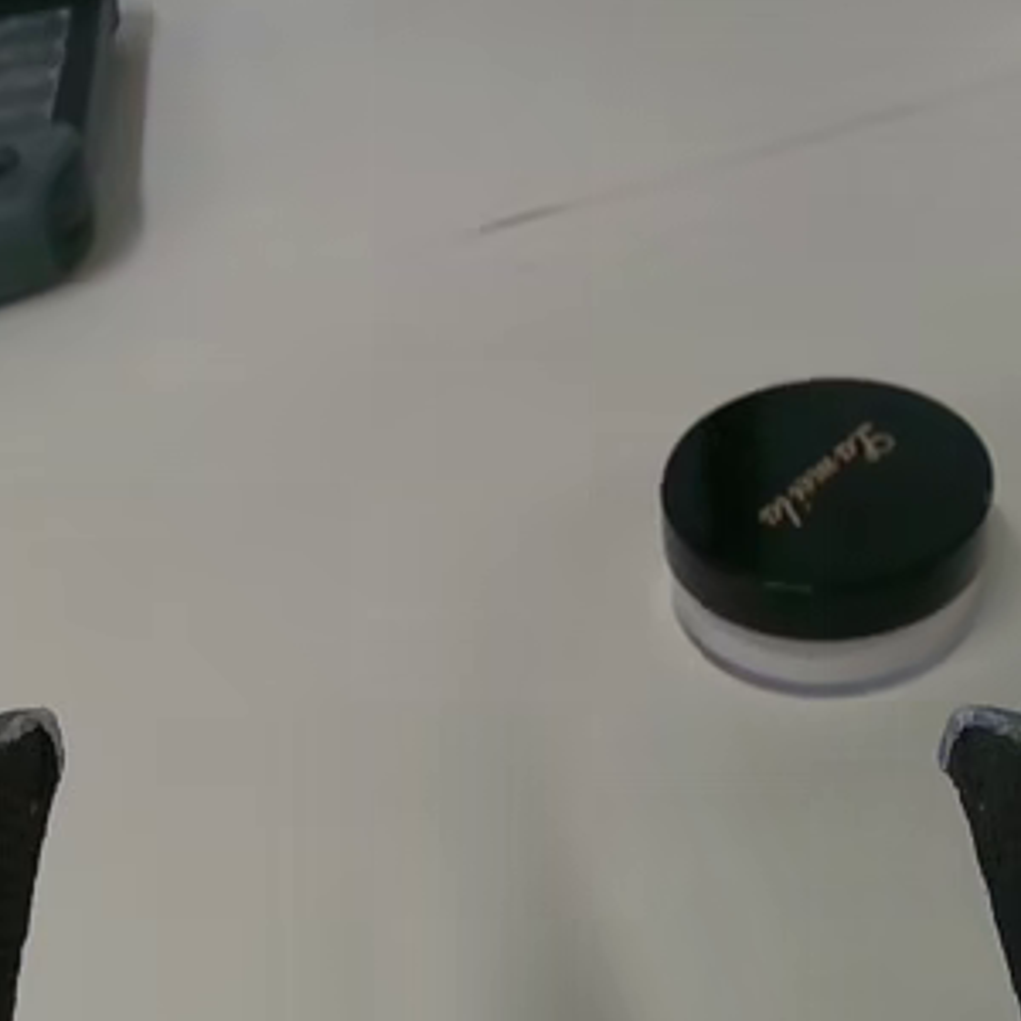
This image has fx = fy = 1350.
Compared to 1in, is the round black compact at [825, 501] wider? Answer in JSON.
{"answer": true}
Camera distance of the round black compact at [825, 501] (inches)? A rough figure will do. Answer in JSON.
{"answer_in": 9}
